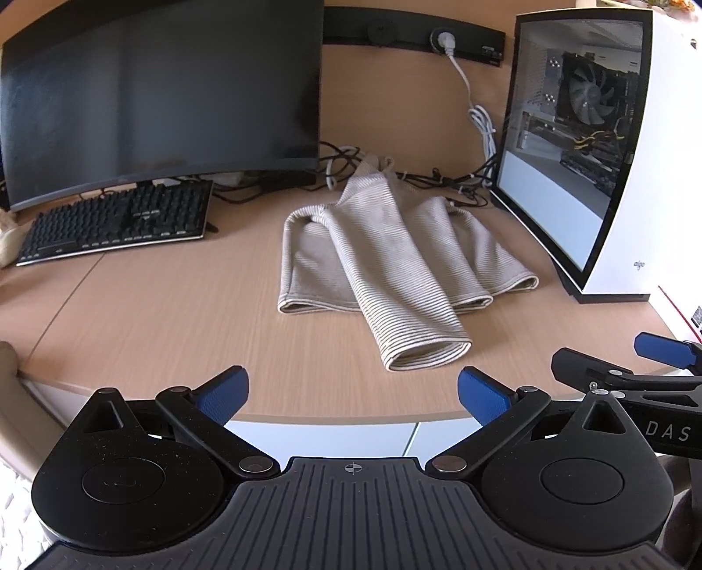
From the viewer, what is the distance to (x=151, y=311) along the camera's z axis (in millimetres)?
348

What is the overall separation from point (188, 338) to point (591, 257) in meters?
0.49

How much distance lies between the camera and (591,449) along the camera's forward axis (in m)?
0.06

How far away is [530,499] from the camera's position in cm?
4.7

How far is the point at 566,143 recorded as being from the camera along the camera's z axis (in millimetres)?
373

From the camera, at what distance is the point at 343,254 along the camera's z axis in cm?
39.9

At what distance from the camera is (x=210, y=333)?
1.077 ft

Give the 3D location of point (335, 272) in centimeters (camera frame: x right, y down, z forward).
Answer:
(-1.8, -3.2, 40.0)

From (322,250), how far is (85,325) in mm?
336

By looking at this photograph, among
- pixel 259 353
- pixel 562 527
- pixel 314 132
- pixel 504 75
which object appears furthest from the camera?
pixel 504 75

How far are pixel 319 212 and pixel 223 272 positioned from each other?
0.16 metres

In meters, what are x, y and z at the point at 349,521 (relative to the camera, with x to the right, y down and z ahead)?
(0.000, 0.038, 0.047)

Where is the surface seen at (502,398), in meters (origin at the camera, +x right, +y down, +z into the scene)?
(0.053, 0.035, 0.103)

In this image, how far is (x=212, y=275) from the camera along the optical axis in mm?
403

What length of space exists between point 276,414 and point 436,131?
0.61m

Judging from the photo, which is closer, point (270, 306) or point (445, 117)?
point (270, 306)

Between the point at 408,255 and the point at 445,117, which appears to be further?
the point at 445,117

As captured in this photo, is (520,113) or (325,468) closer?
(325,468)

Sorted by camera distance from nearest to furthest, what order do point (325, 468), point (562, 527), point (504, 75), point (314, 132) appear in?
point (562, 527) → point (325, 468) → point (314, 132) → point (504, 75)

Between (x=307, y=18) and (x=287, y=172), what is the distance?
0.31 m

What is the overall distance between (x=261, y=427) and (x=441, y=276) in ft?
0.85

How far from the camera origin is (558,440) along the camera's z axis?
2.49 inches

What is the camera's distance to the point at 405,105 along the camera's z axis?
0.57m
